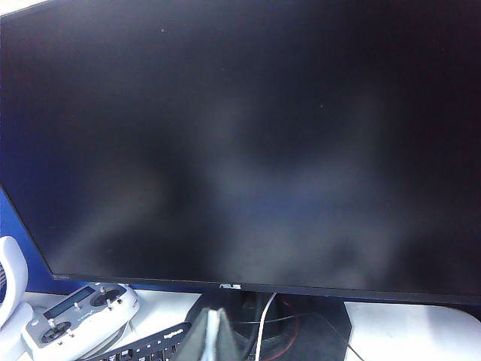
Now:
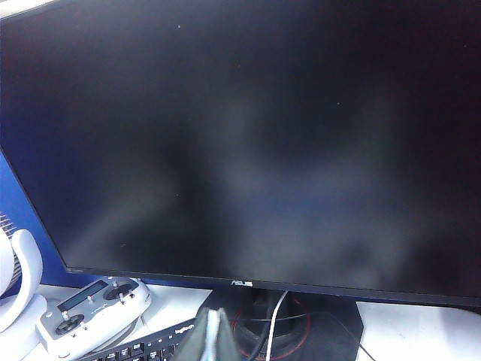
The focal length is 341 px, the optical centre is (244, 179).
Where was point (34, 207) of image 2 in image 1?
[18, 214]
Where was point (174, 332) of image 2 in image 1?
[163, 337]
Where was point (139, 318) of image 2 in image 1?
[127, 324]
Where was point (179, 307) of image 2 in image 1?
[167, 312]
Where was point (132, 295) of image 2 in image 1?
[120, 301]
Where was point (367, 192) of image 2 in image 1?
[352, 194]
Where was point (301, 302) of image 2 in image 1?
[289, 304]
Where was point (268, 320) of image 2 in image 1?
[257, 323]
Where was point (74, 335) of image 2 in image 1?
[60, 343]
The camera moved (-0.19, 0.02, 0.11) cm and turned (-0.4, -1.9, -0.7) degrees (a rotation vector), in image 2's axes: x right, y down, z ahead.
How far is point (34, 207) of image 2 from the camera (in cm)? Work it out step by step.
In image 1: (18, 214)
Lens distortion: small
Corrected for the turn = (18, 214) rotated by (0.4, 1.9, 0.7) degrees = (34, 208)
Disparity in y = 208 - 207 = 1 px, too small to triangulate
Depth ≈ 49.2 cm
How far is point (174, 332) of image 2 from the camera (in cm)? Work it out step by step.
In image 1: (163, 337)
Lens distortion: small
Corrected for the turn = (163, 337) rotated by (0.4, 1.9, 0.7) degrees = (173, 332)
Disparity in x = 173 - 174 = -1 px, too small to triangulate
Depth ≈ 53.2 cm
